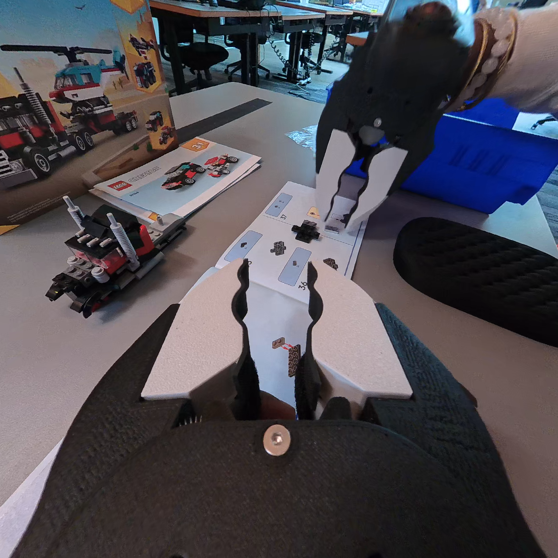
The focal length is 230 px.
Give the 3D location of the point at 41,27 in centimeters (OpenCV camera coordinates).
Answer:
(-20.2, -21.4, 19.9)

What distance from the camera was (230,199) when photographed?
0.306m

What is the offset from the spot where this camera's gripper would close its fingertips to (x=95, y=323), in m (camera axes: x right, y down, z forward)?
(-0.141, 0.044, 0.037)

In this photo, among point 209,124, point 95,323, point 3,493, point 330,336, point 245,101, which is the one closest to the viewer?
point 330,336

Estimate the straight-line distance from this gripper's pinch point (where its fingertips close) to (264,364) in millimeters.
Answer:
79

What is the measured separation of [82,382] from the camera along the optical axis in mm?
154

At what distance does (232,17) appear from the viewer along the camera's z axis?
75.94 inches

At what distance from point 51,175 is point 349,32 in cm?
580.7

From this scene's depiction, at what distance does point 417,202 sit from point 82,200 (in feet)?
1.439

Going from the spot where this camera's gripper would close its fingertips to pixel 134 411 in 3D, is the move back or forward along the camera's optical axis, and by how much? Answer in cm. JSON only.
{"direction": "back", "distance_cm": 8.5}

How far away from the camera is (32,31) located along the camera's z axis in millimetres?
196

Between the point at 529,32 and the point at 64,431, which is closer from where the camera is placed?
the point at 64,431

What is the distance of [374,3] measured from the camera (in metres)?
4.303

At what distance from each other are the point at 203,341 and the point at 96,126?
12.79 inches

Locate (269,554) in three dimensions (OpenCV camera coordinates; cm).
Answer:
(-0.2, 4.3, 3.6)

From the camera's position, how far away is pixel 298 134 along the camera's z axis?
471 mm

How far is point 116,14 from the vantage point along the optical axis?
242mm

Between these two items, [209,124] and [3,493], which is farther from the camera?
[209,124]

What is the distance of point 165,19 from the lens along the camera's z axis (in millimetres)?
1757

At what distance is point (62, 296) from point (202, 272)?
112 millimetres

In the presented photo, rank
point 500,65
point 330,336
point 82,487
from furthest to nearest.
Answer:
point 500,65 > point 330,336 > point 82,487

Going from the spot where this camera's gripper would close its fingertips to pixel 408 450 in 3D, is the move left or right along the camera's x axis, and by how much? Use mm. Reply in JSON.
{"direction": "right", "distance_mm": 27}

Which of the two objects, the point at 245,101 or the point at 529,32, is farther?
the point at 245,101

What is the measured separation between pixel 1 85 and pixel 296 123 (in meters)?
0.454

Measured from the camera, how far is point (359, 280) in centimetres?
23.5

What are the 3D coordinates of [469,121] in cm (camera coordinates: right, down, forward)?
(21.9, -18.1, 27.0)
